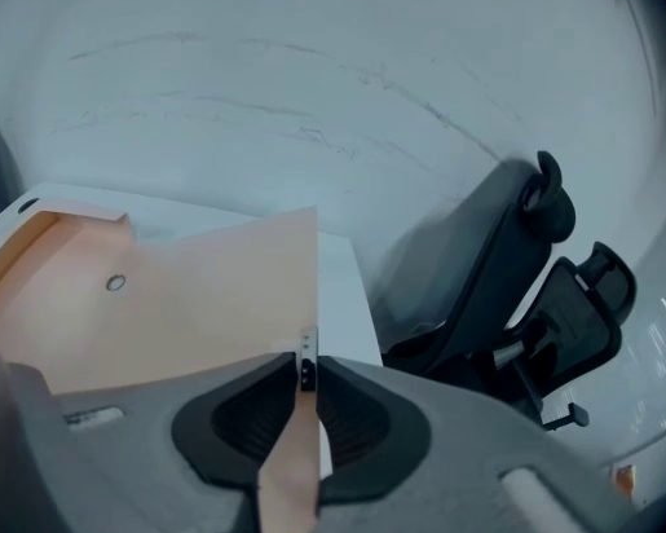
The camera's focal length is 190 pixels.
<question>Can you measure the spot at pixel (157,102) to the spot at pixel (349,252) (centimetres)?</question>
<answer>47.9 cm</answer>
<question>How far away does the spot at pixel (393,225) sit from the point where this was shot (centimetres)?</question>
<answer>44.8 cm</answer>
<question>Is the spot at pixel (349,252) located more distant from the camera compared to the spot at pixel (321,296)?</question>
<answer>yes</answer>
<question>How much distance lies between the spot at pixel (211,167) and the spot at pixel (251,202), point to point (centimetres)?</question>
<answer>10.6 cm</answer>
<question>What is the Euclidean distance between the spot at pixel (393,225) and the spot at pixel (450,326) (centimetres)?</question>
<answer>24.9 cm</answer>
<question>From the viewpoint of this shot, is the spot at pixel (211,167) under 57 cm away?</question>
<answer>yes</answer>
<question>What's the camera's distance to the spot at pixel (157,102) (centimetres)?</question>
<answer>19.5 cm</answer>
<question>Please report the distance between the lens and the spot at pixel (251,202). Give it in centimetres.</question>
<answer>36.4 cm</answer>
